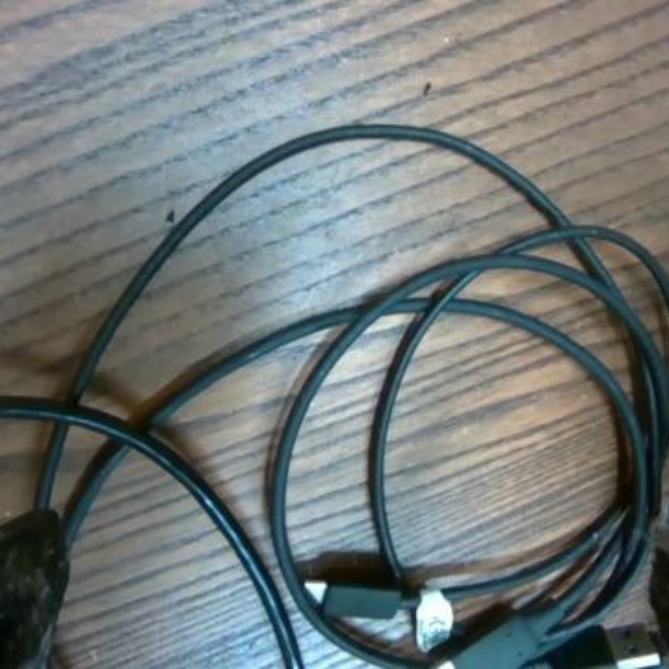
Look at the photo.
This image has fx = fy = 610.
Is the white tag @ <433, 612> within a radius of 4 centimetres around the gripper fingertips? No
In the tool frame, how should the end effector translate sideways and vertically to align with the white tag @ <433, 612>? Right: 2.0 centimetres; down: 8.0 centimetres
